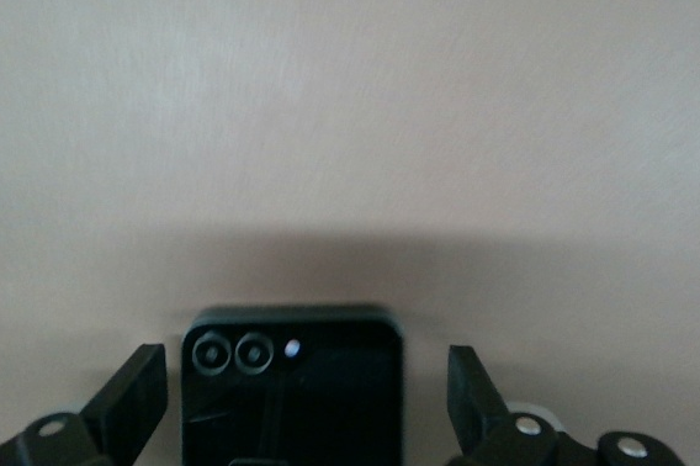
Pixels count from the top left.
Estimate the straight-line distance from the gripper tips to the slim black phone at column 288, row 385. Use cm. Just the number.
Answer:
1.6
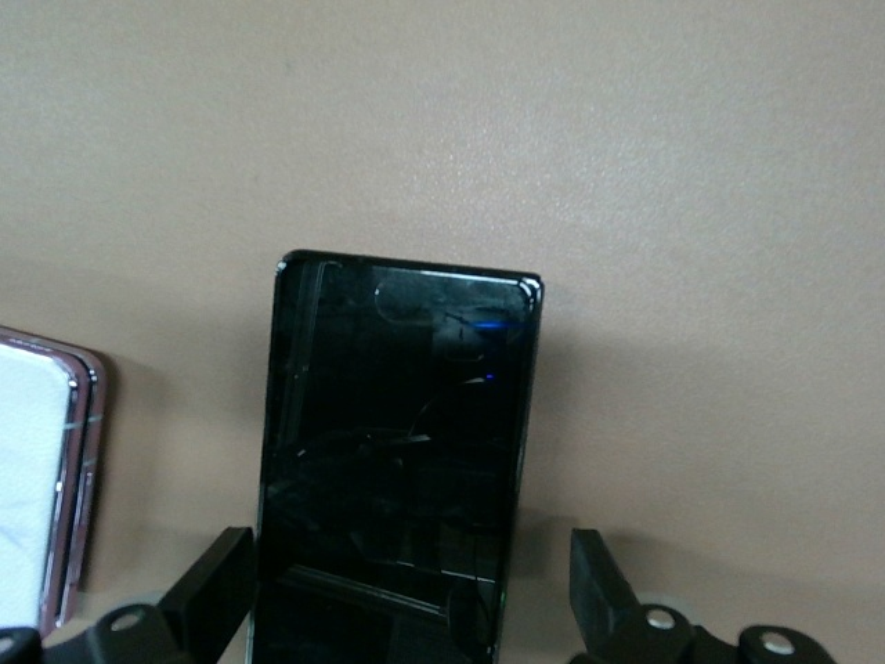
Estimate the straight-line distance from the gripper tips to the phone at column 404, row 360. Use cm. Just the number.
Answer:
6.4
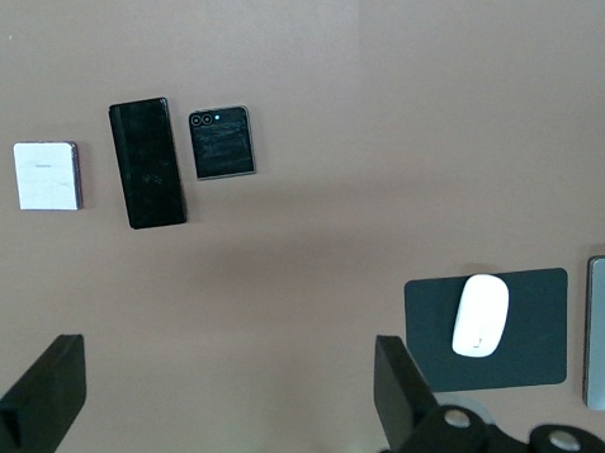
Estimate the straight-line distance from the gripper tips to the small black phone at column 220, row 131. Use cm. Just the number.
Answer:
44.7
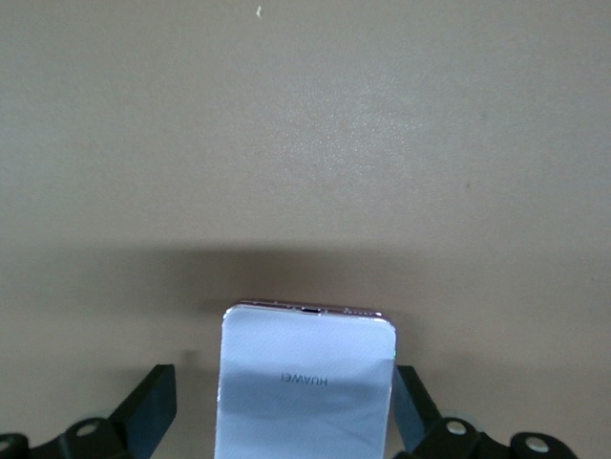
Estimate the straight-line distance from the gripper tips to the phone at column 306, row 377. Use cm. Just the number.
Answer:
1.2
